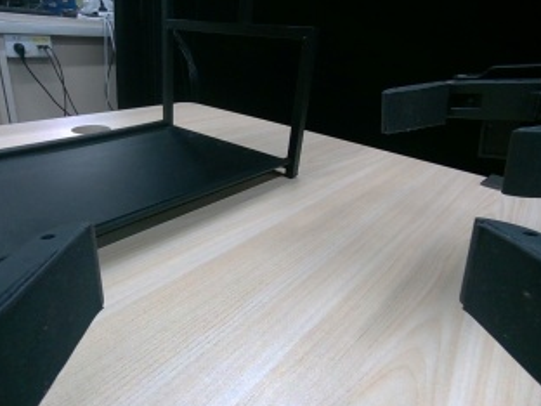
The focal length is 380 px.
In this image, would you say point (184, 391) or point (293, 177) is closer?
point (184, 391)

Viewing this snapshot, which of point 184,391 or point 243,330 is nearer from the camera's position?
point 184,391

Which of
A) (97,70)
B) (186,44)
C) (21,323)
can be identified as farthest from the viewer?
(97,70)

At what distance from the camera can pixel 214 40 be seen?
1310 millimetres

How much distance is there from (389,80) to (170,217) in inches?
37.72

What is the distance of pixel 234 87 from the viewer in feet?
4.348

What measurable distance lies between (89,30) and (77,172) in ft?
5.292

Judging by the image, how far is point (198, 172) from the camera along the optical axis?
354 mm

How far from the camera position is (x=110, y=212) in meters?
0.268

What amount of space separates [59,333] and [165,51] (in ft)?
1.424

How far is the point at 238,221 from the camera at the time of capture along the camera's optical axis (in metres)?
0.289

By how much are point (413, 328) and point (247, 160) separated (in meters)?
0.245

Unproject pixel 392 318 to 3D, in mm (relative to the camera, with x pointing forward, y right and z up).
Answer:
(205, 65, -62)

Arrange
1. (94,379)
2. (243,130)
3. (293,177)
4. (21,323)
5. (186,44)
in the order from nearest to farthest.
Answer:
(21,323) < (94,379) < (293,177) < (243,130) < (186,44)

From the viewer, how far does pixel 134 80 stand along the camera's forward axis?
4.269 feet

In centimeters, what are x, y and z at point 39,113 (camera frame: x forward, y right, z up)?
(157.7, -100.7, 38.9)

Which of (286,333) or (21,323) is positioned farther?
(286,333)

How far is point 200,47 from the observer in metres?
1.343

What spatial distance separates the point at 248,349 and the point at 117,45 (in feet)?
4.463

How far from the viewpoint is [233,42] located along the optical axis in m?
1.278

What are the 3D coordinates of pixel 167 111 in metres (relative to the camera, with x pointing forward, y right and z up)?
(0.478, -0.133, 0.117)

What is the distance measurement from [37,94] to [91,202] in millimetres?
1595

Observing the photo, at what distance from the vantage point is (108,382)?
0.486ft
